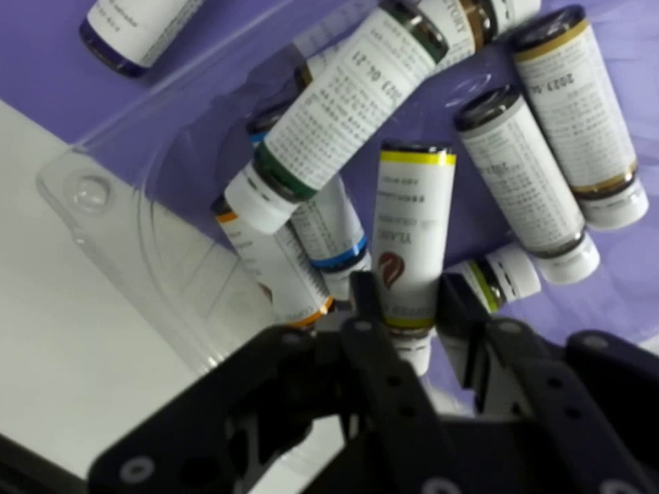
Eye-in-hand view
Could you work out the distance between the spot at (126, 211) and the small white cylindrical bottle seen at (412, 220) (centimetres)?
About 12.2 cm, straight-line.
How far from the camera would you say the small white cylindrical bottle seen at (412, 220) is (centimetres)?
That's 15.6 cm.
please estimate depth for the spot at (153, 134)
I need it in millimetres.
I'd estimate 194 mm.
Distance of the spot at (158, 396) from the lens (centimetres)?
About 25.5 cm from the camera.
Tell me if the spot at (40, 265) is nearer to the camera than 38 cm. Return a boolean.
true
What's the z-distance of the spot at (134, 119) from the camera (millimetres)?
192 mm, roughly.
